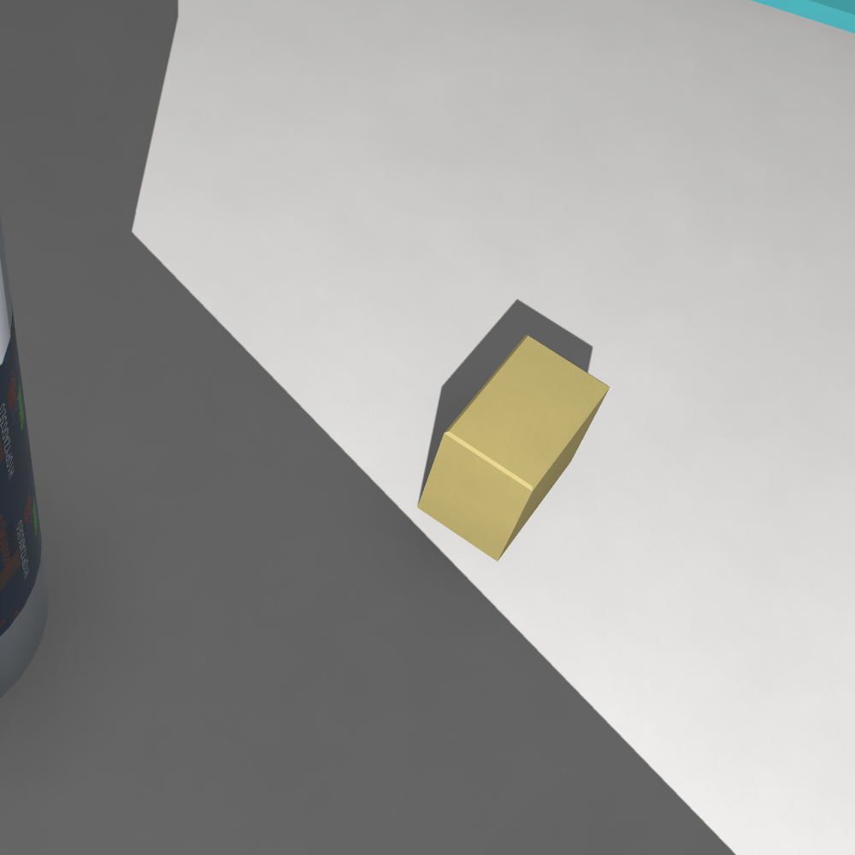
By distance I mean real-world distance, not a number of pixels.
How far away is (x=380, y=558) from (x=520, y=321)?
131 millimetres

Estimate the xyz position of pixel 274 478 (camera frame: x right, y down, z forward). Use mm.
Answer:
(-57, 19, 475)

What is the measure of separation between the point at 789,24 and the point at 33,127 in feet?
1.306

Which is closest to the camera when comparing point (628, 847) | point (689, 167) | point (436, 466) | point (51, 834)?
point (51, 834)

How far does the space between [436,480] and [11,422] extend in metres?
0.177

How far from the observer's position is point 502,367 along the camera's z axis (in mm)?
456

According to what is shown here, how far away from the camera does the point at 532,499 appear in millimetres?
449

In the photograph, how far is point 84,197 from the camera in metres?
0.532

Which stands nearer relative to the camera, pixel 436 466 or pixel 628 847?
pixel 628 847

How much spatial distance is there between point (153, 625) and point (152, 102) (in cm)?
25.2

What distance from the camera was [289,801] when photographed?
0.411m

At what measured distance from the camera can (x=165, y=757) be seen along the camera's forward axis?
411 millimetres

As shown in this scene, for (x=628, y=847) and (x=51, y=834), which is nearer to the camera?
(x=51, y=834)

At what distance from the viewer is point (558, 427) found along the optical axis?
446 mm

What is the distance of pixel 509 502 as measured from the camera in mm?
443

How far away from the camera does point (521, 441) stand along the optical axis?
440 millimetres

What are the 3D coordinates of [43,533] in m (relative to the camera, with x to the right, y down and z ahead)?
(-0.133, 0.037, 0.446)

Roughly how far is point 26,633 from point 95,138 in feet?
0.789

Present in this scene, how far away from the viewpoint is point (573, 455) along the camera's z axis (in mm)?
495

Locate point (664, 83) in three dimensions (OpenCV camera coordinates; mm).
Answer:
(118, -172, 643)

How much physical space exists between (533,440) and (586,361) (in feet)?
0.337

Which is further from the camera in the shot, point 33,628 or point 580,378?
point 580,378

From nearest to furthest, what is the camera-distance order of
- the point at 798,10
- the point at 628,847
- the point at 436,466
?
the point at 628,847
the point at 436,466
the point at 798,10
